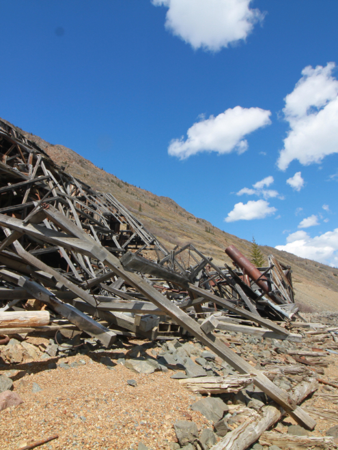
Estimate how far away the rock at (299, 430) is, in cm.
397.7
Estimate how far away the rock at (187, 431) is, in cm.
308.5
